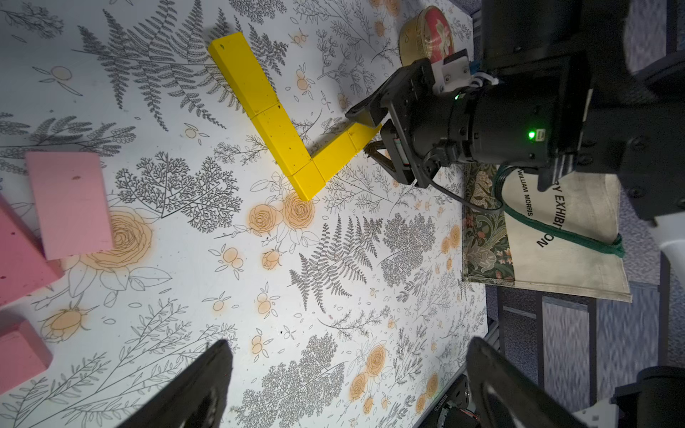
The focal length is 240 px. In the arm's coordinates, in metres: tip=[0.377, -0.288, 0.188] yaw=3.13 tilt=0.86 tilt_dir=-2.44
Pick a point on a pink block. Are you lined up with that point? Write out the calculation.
Pink block: pixel (67, 183)
Going straight down, the gripper lands at: (226, 280)
Offset right in the image ≈ -0.095 m
Offset up in the image ≈ 0.070 m
Image right, in the arm's axes = (cos(yaw), sin(yaw)) = (cos(3.13), sin(3.13)) = (-1.000, 0.012)
Image up, in the arm's axes = (-sin(yaw), cos(yaw)) = (-0.012, -1.000)
Move = offset right × image right + offset up × image up = -0.095 × (-1.000, 0.012) + 0.070 × (-0.012, -1.000) = (0.094, -0.071) m
Goal = tip + move = (0.377, -0.288) + (0.094, -0.071) = (0.471, -0.359) m
Distance to move = √(0.094² + (-0.071)²) = 0.118 m
Lined up (within 0.02 m)? 0.118 ≥ 0.02, so no
